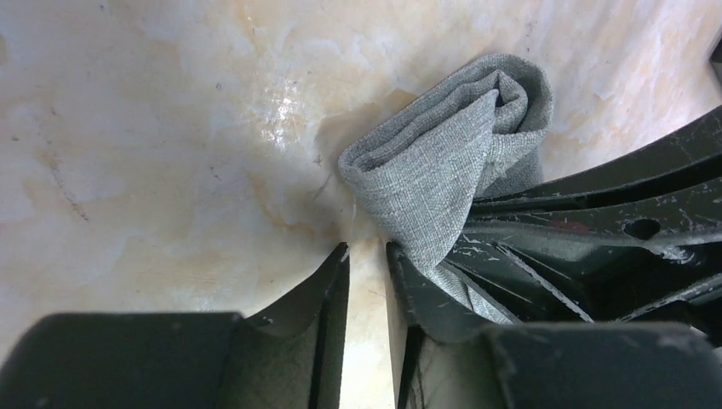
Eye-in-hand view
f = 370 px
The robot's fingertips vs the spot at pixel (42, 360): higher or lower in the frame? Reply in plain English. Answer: In the frame, the robot's fingertips appear higher than the spot at pixel (42, 360).
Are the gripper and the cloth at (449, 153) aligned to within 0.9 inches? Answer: No
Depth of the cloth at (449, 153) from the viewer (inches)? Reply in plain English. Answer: Around 4.9 inches.
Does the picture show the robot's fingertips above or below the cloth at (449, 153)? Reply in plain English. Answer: In the picture, the robot's fingertips are below the cloth at (449, 153).
